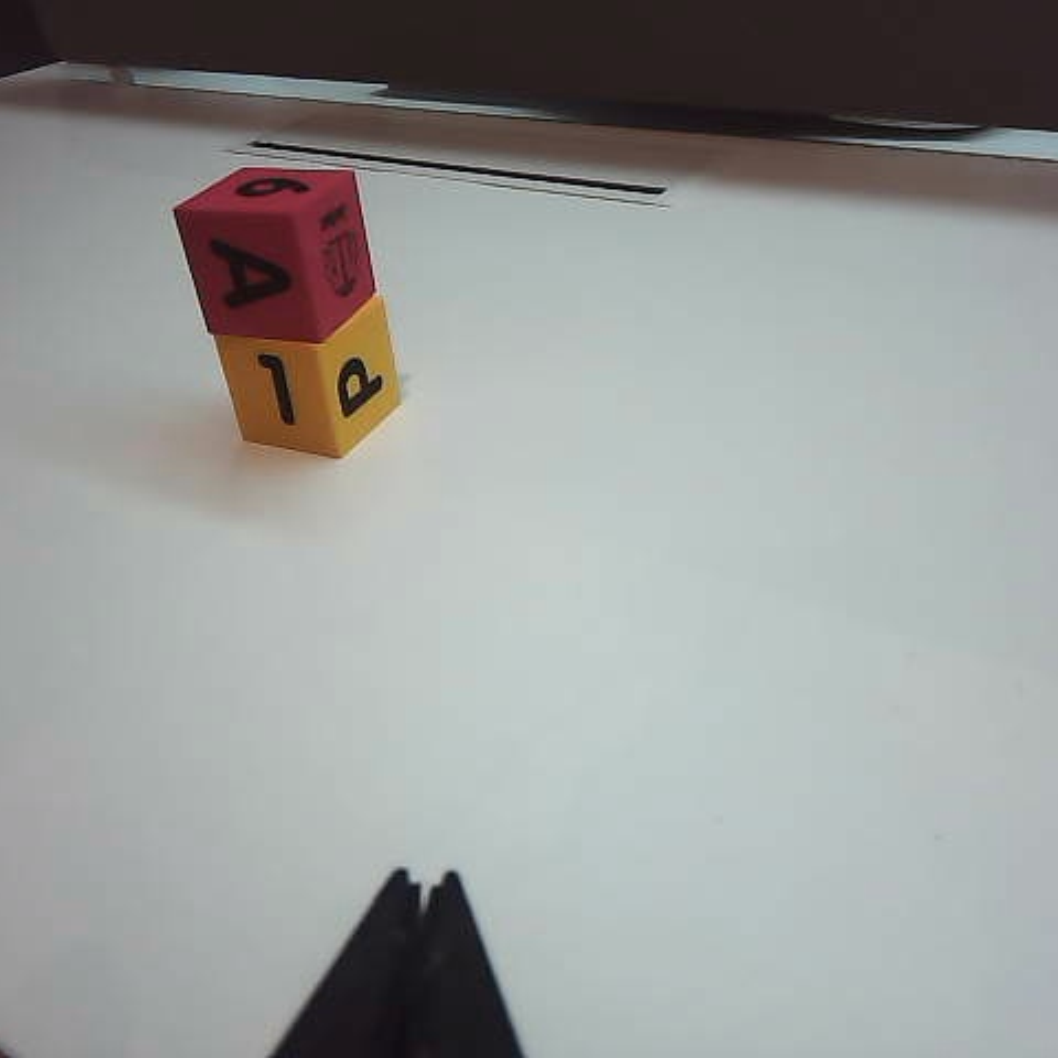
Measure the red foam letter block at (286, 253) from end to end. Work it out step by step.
Real size ≈ 6.7 cm
Endpoints: (192, 271), (365, 239)
Apparent size = √((365 − 192)² + (271 − 239)²) = 176 px
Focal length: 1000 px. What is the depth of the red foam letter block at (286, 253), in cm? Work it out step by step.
Distance = focal length × real size / apparent size = 1000 × 6.7 / 176 = 38.1 cm
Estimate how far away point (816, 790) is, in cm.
25.9
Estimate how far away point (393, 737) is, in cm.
28.5
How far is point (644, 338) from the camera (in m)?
0.483
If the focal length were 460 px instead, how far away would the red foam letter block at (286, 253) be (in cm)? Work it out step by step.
Distance = focal length × real size / apparent size = 460 × 6.7 / 176 = 17.5 cm
